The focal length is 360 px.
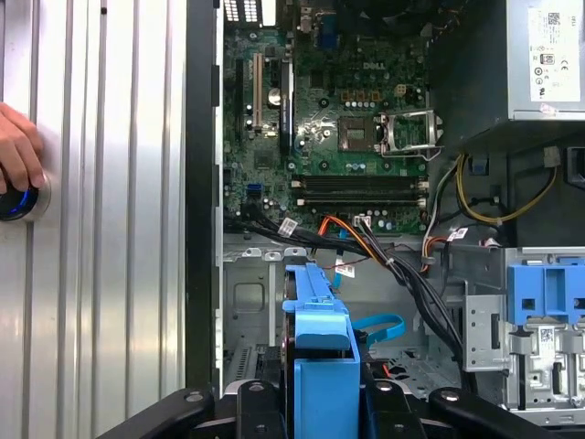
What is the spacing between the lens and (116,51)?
44.0 centimetres

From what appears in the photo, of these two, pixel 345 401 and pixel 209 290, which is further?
pixel 209 290

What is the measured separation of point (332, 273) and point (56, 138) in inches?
14.39

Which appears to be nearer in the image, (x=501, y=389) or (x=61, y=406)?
(x=501, y=389)

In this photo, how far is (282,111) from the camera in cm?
35.9

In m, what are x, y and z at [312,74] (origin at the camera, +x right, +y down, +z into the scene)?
(0.026, -0.178, 0.431)

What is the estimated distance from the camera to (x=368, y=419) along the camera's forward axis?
102mm

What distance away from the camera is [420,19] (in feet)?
1.186

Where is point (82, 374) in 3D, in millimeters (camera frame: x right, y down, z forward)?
(-247, 179, 427)

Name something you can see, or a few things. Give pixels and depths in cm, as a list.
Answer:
- round button (14, 204): 39.7 cm

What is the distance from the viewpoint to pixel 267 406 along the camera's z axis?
101mm

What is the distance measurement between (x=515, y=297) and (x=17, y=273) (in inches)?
20.48

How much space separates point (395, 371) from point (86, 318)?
1.193ft

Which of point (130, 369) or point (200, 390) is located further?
point (130, 369)

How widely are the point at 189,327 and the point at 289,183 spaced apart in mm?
217

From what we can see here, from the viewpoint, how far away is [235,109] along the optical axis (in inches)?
16.65

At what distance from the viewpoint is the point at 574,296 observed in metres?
0.282

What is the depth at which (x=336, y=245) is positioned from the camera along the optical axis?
1.211ft
